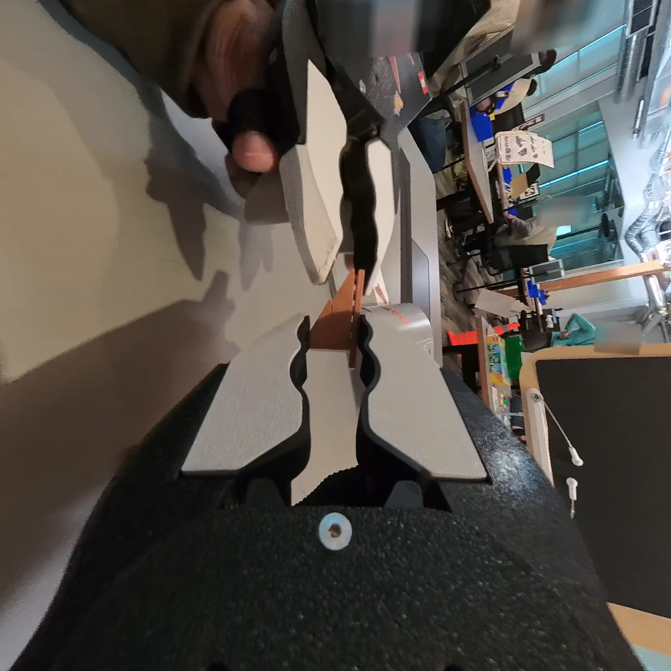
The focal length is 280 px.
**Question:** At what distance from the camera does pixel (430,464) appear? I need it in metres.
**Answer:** ~0.065 metres

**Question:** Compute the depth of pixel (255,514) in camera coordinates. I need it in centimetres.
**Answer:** ~5.2 centimetres

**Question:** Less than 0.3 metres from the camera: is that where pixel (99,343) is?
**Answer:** yes

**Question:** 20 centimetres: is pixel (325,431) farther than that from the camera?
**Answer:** yes

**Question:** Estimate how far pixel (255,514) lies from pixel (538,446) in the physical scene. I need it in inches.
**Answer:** ~18.0 inches

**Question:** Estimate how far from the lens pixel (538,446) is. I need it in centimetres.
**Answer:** ~38.4 centimetres

